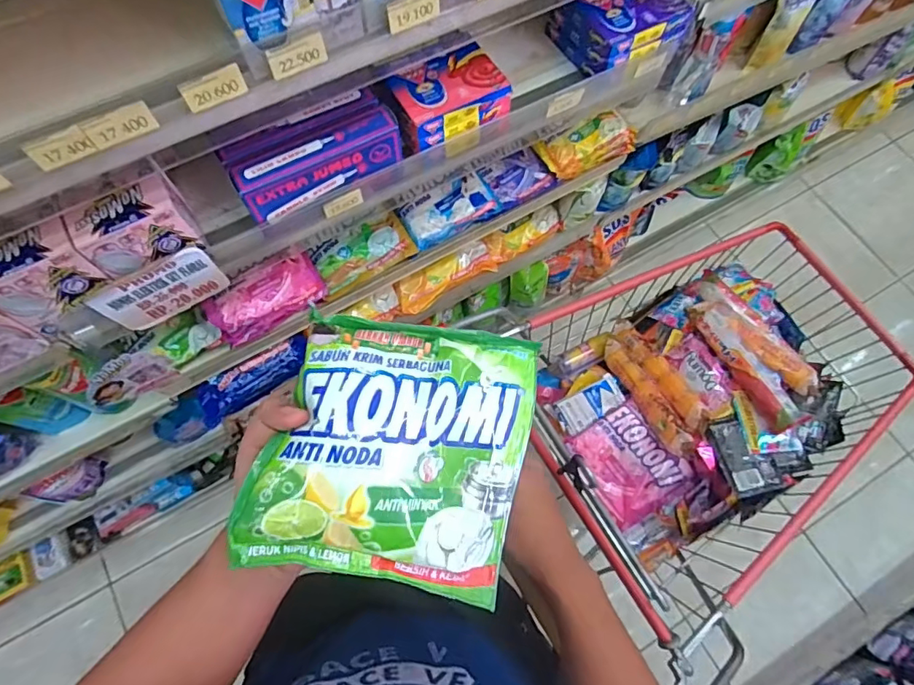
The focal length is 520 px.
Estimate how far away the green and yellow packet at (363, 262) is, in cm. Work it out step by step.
Edge pixels: (320, 275), (406, 232)
Real span ≈ 15.8 cm
Span in pixels = √((406 − 320)² + (275 − 232)²) = 96 px
Distance = focal length × real span ÷ span in pixels = 520 × 15.8 ÷ 96 = 85.6 cm
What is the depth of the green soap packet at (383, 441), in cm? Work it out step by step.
Edge pixels: (237, 492), (505, 538)
Real span ≈ 16.7 cm
Span in pixels = √((505 − 237)² + (538 − 492)²) = 272 px
Distance = focal length × real span ÷ span in pixels = 520 × 16.7 ÷ 272 = 31.9 cm
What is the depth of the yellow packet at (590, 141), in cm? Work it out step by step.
Edge pixels: (544, 164), (629, 126)
Real span ≈ 16.8 cm
Span in pixels = √((629 − 544)² + (164 − 126)²) = 93 px
Distance = focal length × real span ÷ span in pixels = 520 × 16.8 ÷ 93 = 93.9 cm
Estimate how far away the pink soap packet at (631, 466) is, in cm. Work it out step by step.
Edge pixels: (610, 412), (673, 506)
Real span ≈ 17.3 cm
Span in pixels = √((673 − 610)² + (506 − 412)²) = 113 px
Distance = focal length × real span ÷ span in pixels = 520 × 17.3 ÷ 113 = 79.6 cm
